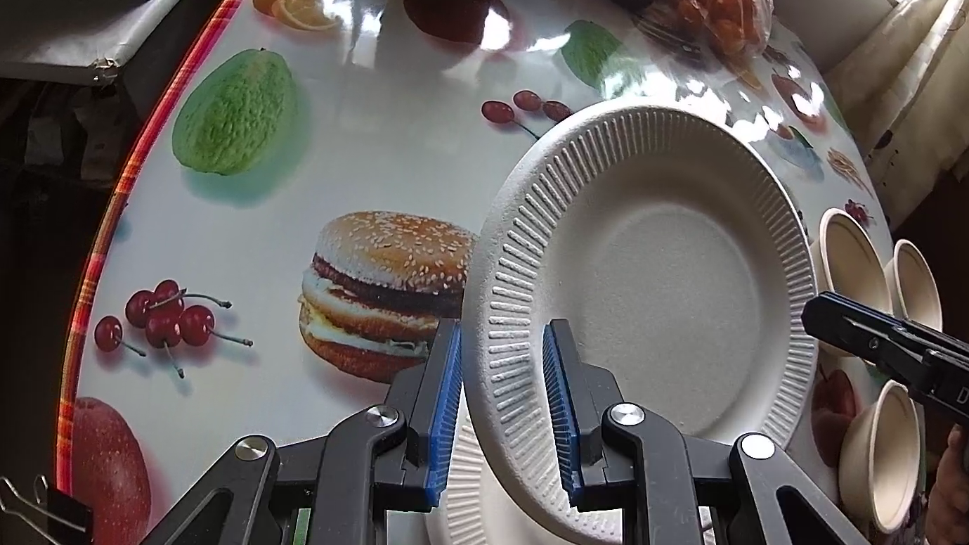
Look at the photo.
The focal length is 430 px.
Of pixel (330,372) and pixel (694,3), pixel (694,3) is higher.
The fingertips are 6.7 cm off the table.
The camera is 19.2 cm above the table.
